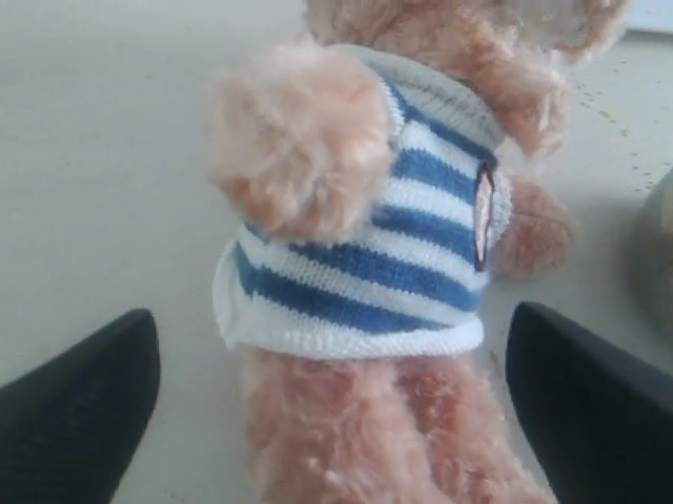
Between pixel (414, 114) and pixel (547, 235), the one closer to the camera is pixel (414, 114).
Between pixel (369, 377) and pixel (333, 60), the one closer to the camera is pixel (333, 60).
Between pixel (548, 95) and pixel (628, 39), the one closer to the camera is pixel (548, 95).
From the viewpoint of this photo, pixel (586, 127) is 307 millimeters away.
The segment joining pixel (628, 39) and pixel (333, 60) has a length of 303 millimeters.
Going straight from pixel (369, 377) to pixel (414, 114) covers 79 millimeters.
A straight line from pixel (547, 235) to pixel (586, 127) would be 90 millimeters long.
